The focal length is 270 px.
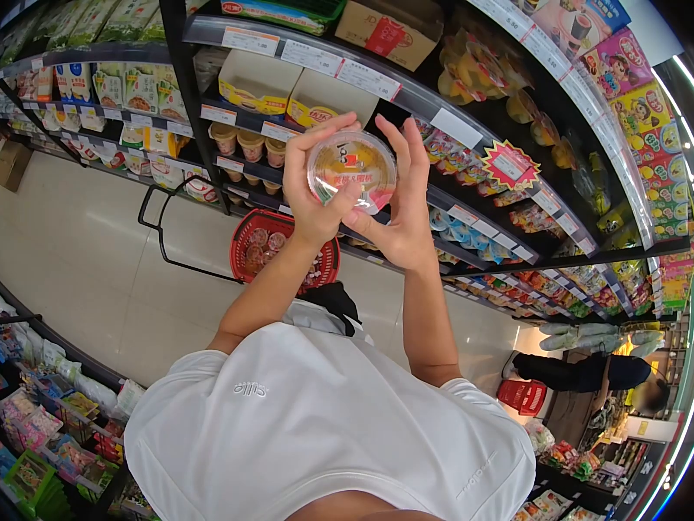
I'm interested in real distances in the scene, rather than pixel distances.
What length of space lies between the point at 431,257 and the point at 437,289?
5.5 centimetres

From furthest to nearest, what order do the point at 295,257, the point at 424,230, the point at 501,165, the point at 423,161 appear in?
the point at 501,165 > the point at 295,257 > the point at 424,230 > the point at 423,161

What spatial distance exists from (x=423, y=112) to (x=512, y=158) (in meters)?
0.20

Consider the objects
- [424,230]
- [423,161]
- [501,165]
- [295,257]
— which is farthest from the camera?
[501,165]

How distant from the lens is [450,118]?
37.5 cm

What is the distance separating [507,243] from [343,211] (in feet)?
2.37

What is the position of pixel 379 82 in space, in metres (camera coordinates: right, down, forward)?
(0.053, -0.273, 0.342)

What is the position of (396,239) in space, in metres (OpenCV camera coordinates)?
(0.048, -0.020, 0.255)

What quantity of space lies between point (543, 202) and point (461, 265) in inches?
31.18

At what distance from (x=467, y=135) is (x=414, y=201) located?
267 millimetres

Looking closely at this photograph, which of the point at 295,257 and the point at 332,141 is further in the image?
the point at 295,257

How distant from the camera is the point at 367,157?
259mm

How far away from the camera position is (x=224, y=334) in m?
0.37

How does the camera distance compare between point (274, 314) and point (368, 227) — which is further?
point (274, 314)

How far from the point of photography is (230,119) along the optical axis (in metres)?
0.50

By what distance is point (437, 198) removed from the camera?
65.5 centimetres

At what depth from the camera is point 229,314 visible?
1.201ft

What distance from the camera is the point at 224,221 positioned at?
1319mm

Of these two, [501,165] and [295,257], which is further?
[501,165]

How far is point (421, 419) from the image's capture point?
0.22 meters

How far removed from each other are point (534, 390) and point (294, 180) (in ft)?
8.29

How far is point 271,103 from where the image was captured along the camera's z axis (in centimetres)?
46.0

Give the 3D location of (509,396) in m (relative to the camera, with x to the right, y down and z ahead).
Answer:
(1.372, 1.122, 1.697)
